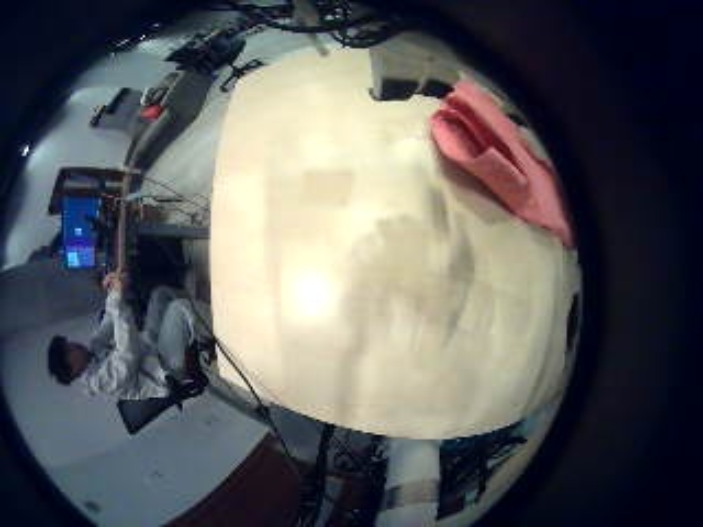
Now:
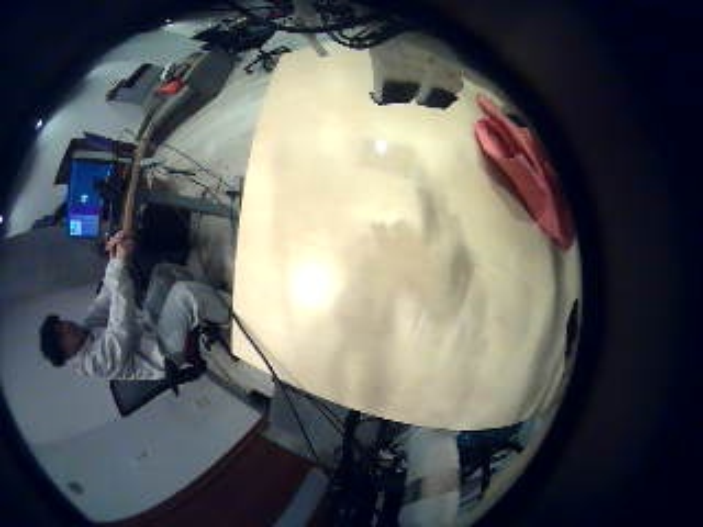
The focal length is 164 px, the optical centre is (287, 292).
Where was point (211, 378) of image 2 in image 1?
[214, 393]
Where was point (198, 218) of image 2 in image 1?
[189, 243]
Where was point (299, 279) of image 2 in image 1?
[260, 311]
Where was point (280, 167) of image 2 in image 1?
[235, 210]
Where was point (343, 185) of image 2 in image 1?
[286, 224]
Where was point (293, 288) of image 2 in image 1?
[256, 319]
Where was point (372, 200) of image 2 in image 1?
[311, 236]
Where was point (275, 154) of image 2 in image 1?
[231, 197]
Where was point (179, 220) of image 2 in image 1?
[171, 244]
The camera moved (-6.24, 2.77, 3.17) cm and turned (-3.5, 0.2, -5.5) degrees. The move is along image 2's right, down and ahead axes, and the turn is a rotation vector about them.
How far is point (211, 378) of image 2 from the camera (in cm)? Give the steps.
Same point in image 1: (214, 393)
Lens distortion: too large to triangulate
Estimated depth ≈ 162.7 cm
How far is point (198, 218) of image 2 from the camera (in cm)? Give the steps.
Same point in image 1: (189, 243)
Lens distortion: too large to triangulate
Estimated depth ≈ 147.3 cm
